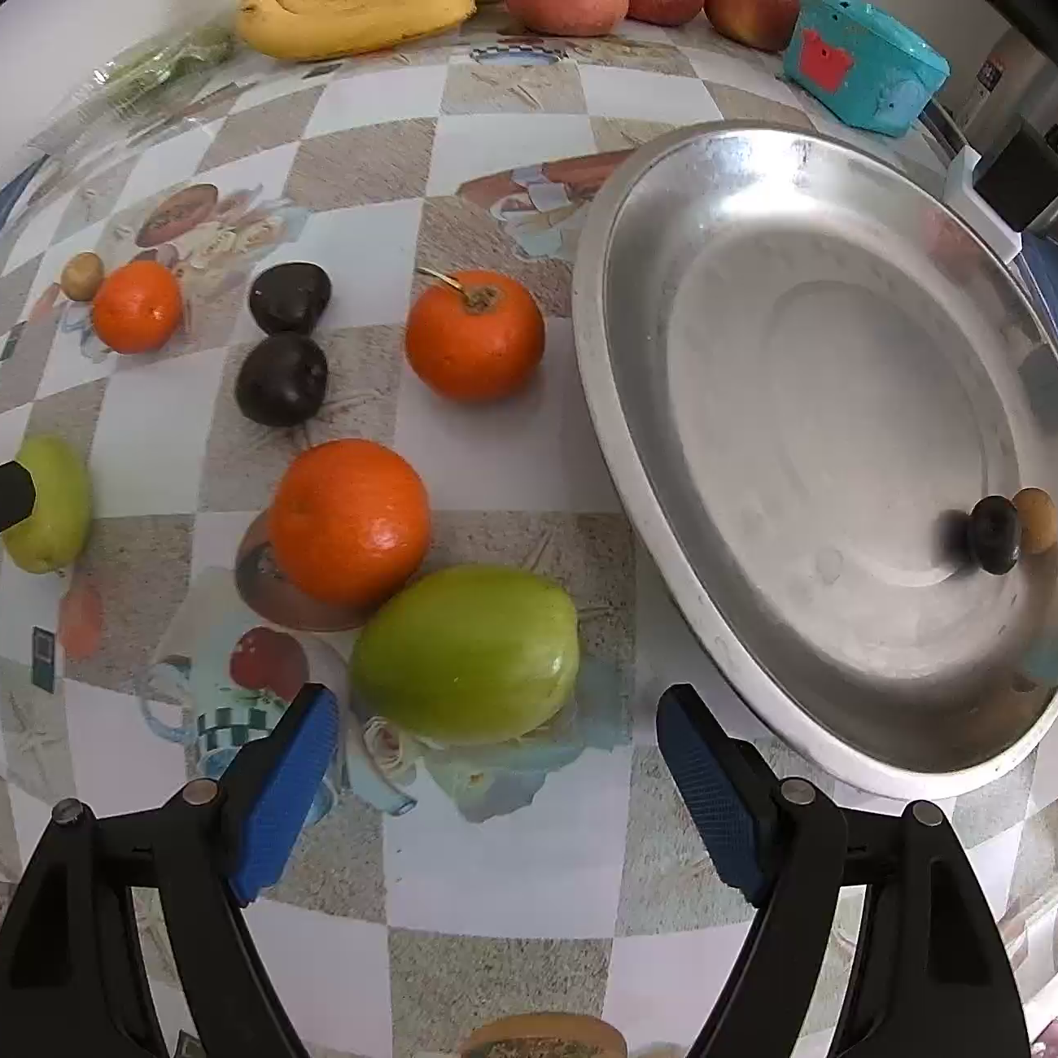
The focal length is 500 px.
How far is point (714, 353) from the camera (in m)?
0.133
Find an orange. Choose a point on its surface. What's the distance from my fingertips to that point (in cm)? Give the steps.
Where the fingertips would meet: at (498, 697), depth: about 12.9 cm
Orange: at (349, 512), depth: about 10.2 cm
Ahead = object depth - fingertip depth = 10.2 - 12.9 = -2.7 cm
Right of the fingertips: about -3.1 cm
Down from the fingertips: about -4.6 cm
Straight-line distance = sqrt(ahead^2 + right^2 + down^2) = sqrt((-2.7)^2 + (-3.1)^2 + (-4.6)^2) = 6.2 cm
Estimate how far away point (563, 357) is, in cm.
13.8
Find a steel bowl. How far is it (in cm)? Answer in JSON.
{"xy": [810, 365], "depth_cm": 13.2}
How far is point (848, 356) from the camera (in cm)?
13.1
